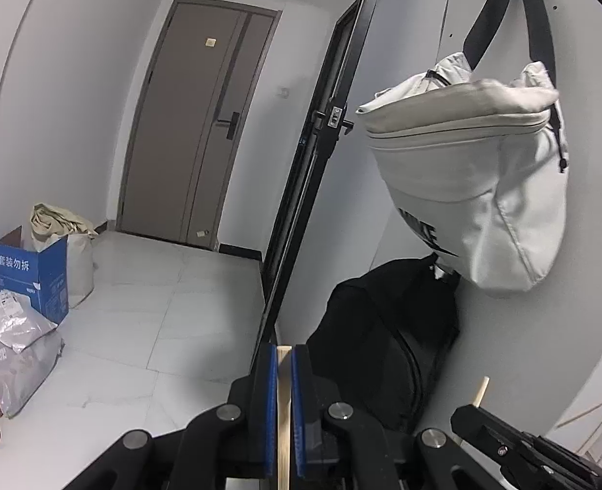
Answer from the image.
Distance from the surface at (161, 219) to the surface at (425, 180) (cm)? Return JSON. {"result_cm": 227.7}
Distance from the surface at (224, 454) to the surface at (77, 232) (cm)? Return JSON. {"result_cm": 135.5}
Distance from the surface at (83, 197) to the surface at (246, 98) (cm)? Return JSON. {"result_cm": 132.7}
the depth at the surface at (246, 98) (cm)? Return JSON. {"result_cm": 200.8}
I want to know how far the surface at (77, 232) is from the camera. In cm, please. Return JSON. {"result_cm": 102.9}
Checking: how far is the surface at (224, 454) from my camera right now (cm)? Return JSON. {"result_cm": 6.0}
